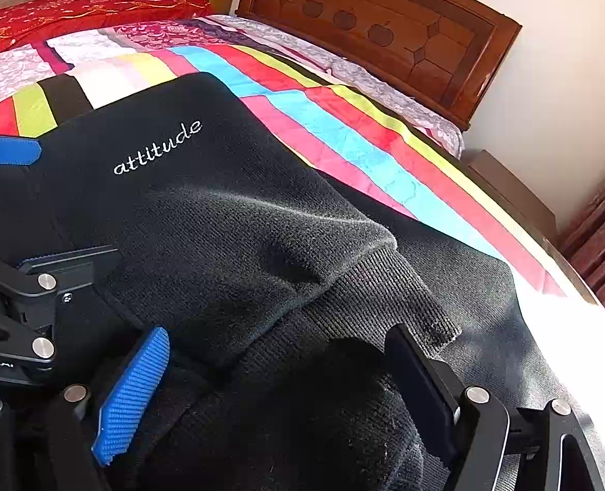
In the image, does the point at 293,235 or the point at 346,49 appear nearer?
the point at 293,235

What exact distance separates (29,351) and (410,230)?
0.210 metres

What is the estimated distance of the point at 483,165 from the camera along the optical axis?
106.7 cm

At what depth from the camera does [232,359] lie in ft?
0.342

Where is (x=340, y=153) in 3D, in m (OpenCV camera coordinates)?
(0.038, -0.090, 0.302)

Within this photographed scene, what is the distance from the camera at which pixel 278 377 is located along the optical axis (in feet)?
0.339

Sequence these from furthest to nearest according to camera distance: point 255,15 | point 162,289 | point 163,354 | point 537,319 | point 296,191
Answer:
point 255,15 > point 537,319 > point 296,191 > point 162,289 > point 163,354

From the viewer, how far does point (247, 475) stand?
0.259 ft

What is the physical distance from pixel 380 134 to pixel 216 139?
0.794ft

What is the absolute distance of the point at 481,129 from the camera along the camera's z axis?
120.9 centimetres

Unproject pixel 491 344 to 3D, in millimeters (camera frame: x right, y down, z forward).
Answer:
(122, 63, 171)

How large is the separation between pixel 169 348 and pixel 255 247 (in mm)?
59

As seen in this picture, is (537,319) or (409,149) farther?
(409,149)

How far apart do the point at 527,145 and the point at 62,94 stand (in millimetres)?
1556

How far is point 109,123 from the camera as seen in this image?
178 millimetres

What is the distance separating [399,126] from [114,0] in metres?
2.151

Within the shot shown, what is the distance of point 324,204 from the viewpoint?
0.172 metres

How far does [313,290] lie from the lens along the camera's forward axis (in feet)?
0.436

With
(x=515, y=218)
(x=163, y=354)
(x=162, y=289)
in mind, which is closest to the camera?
(x=163, y=354)

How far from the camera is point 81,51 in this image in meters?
0.772

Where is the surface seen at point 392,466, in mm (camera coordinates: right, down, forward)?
(31, 73, 84)

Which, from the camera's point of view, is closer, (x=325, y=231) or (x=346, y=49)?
(x=325, y=231)

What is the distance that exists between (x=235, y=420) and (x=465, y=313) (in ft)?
0.508
